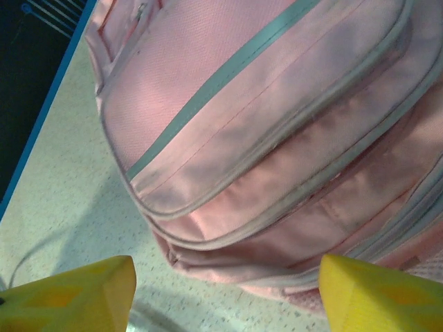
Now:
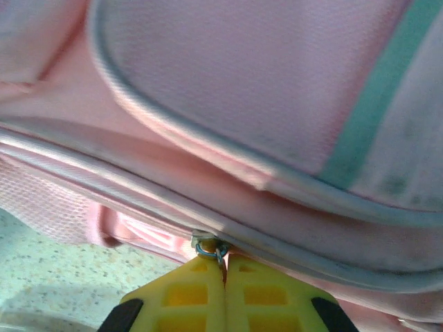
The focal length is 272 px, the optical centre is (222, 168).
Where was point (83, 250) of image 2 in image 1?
hidden
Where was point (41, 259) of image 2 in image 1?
[152, 267]
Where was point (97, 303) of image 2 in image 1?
[183, 308]
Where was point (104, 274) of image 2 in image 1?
[190, 288]
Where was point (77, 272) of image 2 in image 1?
[173, 282]
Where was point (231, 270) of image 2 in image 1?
on the gripper
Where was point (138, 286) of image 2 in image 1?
[212, 302]
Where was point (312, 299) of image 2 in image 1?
on the gripper
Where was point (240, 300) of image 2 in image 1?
on the gripper
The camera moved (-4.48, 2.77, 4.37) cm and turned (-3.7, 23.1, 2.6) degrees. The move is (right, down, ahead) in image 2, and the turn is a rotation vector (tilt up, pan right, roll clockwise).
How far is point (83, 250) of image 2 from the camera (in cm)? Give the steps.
Match in image 1: hidden, so can't triangulate
Depth ≈ 21.2 cm
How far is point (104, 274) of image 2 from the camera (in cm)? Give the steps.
Match in image 1: (190, 288)
Lens distortion: small
Corrected for the turn = (190, 288) rotated by (3.7, -23.1, -2.6) degrees = (75, 286)
Shift in x = 75 − 104 = -29 px
Pixels from centre = 75 − 222 = -147 px
Depth = (focal length × move right − pixels from centre × move ahead) ÷ shift = (272 × (-4.48) − (-147) × 4.37) ÷ (-29) = (-1218.56 − (-642.39)) ÷ (-29) = -576.17 ÷ (-29) = 19.9 cm
